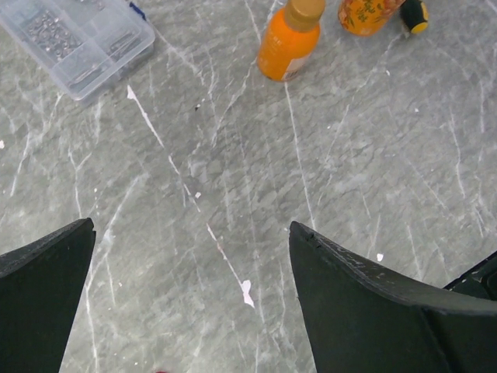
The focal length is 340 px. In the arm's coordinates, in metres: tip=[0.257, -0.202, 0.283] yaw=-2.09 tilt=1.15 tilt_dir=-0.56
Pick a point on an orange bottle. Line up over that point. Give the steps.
Orange bottle: at (291, 36)
Spot straight below the gripper: (181, 260)
Offset right in the picture ≈ 0.118 m
Offset up in the picture ≈ 0.247 m
Picture right, in the arm's axes = (cos(yaw), sin(yaw)) = (cos(-2.09), sin(-2.09)) = (-0.496, -0.868)
Picture up, in the arm's axes = (-sin(yaw), cos(yaw)) = (0.868, -0.496)
Move = offset right · picture right + offset up · picture up = 0.118 · (-0.496, -0.868) + 0.247 · (0.868, -0.496) = (0.156, -0.225) m
New position = tip + move = (0.257, -0.202) + (0.156, -0.225) = (0.413, -0.427) m
Length of the move = √(0.156² + (-0.225)²) = 0.274 m
Lined up to begin with (within 0.02 m)? 0.274 ≥ 0.02, so no
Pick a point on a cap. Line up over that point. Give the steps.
Cap: at (303, 15)
Spot straight below the gripper: (181, 260)
Offset right in the picture ≈ 0.120 m
Offset up in the picture ≈ 0.249 m
Picture right, in the arm's axes = (cos(yaw), sin(yaw)) = (cos(-2.09), sin(-2.09)) = (-0.496, -0.868)
Picture up, in the arm's axes = (-sin(yaw), cos(yaw)) = (0.868, -0.496)
Move = offset right · picture right + offset up · picture up = 0.120 · (-0.496, -0.868) + 0.249 · (0.868, -0.496) = (0.157, -0.228) m
New position = tip + move = (0.257, -0.202) + (0.157, -0.228) = (0.414, -0.430) m
Length of the move = √(0.157² + (-0.228)²) = 0.277 m
Lined up to begin with (within 0.02 m)? 0.277 ≥ 0.02, so no
